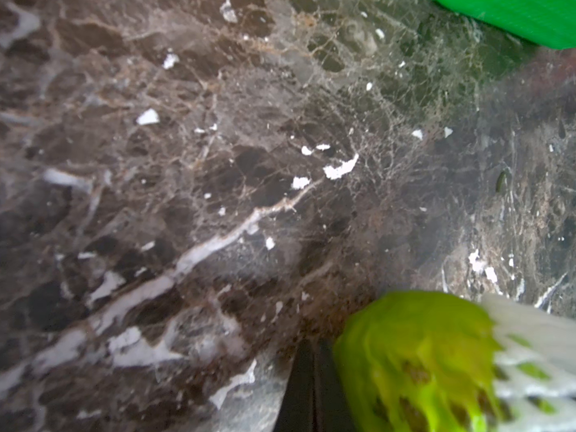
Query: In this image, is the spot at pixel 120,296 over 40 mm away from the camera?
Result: Yes
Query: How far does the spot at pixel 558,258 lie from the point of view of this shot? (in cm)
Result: 22.8 cm
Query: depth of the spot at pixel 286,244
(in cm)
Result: 11.6 cm
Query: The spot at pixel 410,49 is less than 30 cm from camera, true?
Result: Yes
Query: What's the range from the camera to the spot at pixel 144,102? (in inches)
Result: 3.6 in
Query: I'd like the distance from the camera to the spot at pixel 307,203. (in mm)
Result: 119 mm
